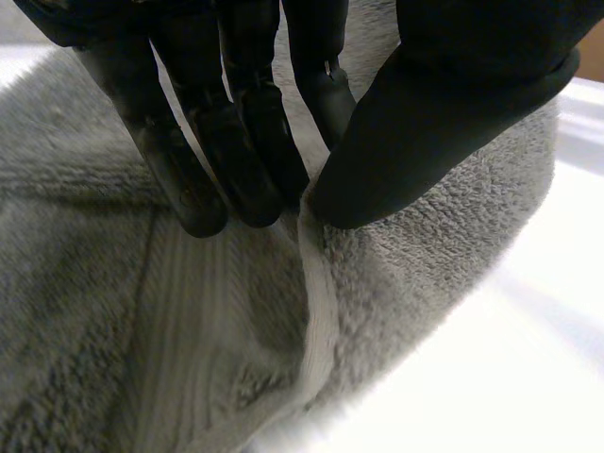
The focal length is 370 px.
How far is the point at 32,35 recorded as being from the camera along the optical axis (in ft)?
1.90
